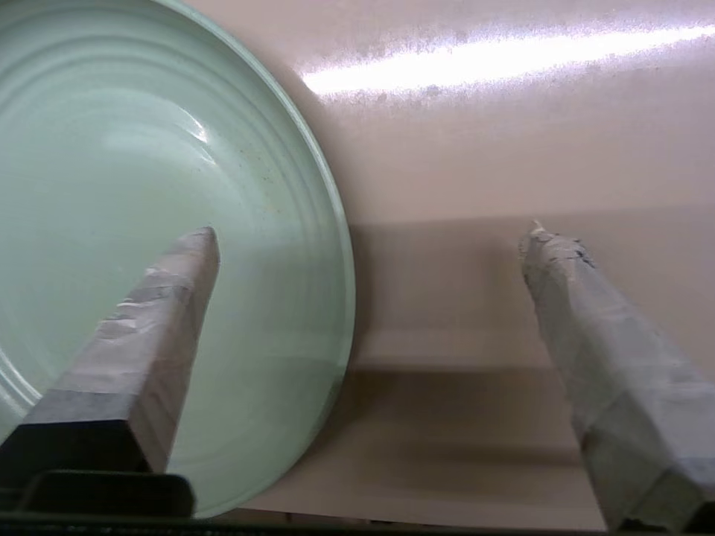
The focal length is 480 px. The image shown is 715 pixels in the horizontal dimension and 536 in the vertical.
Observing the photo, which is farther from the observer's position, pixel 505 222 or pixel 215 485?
pixel 215 485

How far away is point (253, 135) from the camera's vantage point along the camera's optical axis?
16.1cm

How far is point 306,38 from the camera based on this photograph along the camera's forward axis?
0.498 ft

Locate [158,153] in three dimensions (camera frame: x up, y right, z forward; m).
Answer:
(0.041, -0.071, 0.169)

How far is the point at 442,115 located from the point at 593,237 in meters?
0.059

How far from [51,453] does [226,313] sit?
11.0cm

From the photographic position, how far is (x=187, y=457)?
193mm

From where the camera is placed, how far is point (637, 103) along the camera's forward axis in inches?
5.46

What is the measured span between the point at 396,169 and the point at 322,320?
57 millimetres

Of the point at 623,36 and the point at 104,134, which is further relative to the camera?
the point at 104,134

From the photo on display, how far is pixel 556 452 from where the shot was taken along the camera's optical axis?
16.5 centimetres

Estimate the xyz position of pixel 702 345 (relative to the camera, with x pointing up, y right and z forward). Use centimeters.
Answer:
(-2.3, 10.3, 14.9)

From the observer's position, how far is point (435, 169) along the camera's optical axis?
153 millimetres

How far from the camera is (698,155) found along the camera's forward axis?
13.9cm

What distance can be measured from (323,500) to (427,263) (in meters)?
0.101

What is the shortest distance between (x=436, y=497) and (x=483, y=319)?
0.230ft

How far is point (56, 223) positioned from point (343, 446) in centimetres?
14.1

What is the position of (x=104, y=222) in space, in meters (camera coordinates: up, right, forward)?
(0.017, -0.097, 0.179)

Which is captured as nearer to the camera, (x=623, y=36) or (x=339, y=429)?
(x=623, y=36)

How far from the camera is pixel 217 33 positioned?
154 millimetres

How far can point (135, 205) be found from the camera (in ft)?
0.573
